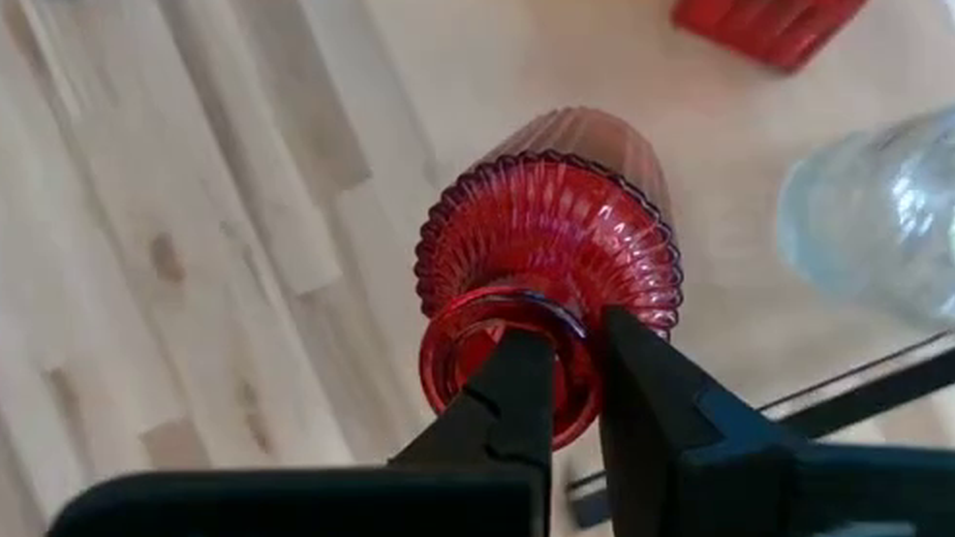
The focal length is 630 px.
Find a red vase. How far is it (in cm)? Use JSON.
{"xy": [547, 237], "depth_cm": 11.3}
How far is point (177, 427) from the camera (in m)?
0.42
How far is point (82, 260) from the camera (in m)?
0.42
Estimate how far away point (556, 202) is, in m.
0.11
